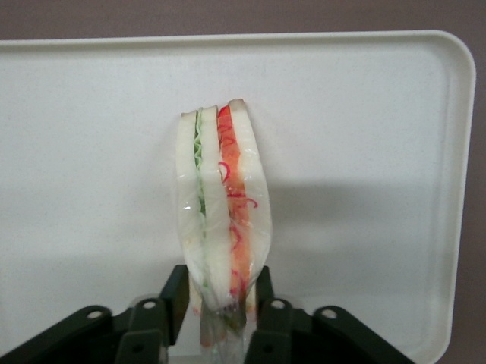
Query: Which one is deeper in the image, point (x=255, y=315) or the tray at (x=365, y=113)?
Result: The tray at (x=365, y=113).
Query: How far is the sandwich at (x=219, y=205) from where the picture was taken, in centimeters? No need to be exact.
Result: 15 cm.
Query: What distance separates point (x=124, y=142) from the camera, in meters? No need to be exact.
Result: 0.21 m.
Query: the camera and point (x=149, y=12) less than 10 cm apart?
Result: No.
